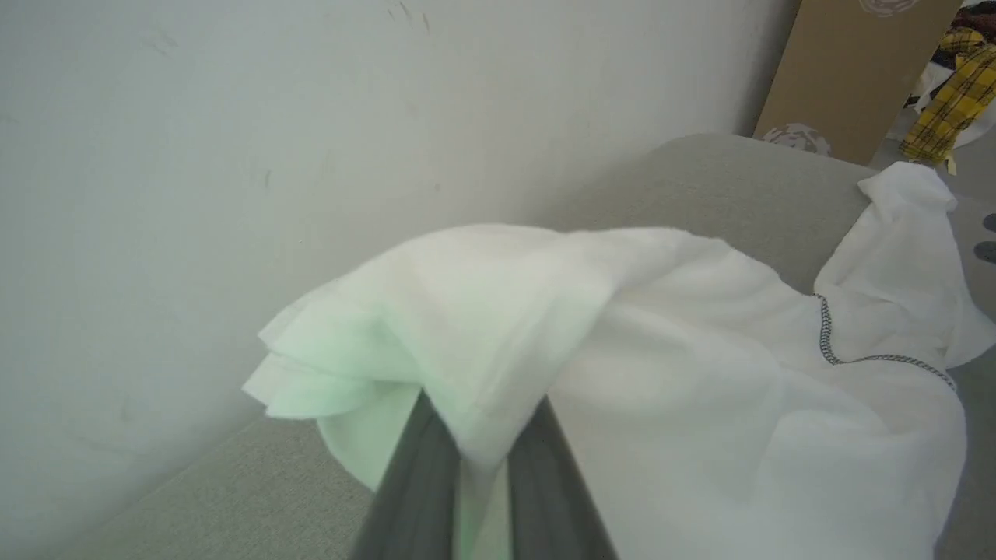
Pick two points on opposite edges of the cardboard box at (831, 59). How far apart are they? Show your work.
Real size: about 24.8 cm
Opposite edges: (787, 43), (911, 88)
Size in the image = sqrt((911 - 787)^2 + (88 - 43)^2) = 132 px
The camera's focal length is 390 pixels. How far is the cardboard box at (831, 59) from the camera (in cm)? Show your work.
Distance from the camera = focal length * real size / size in the image = 390 * 24.8 / 132 = 73.3 cm
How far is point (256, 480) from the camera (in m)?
0.24
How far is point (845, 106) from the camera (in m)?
0.79
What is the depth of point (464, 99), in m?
0.38
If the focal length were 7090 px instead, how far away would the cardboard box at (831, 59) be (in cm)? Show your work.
Distance from the camera = focal length * real size / size in the image = 7090 * 24.8 / 132 = 1332.1 cm
